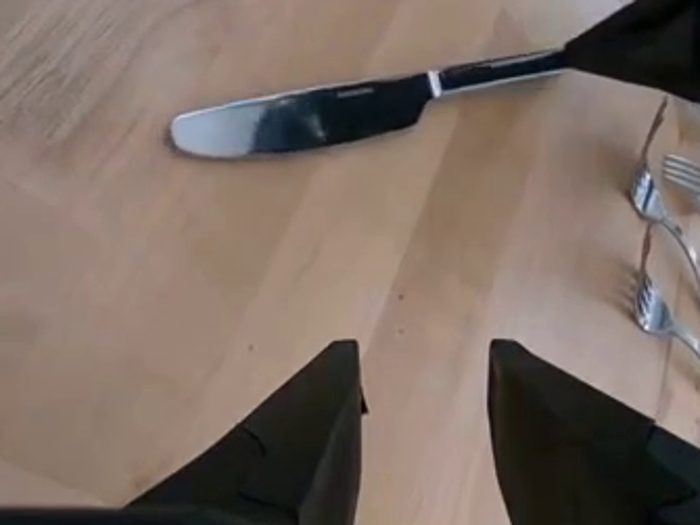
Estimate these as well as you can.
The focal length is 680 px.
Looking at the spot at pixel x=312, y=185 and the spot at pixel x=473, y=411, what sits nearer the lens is the spot at pixel x=312, y=185.
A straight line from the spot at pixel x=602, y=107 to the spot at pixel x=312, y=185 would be 0.199 m long.
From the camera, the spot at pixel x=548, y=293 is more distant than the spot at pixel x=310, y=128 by 0.074 m.
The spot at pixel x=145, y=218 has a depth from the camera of 0.185 m.
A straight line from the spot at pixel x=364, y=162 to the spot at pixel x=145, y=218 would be 0.084 m long.
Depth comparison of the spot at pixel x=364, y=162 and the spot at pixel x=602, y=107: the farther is the spot at pixel x=602, y=107.
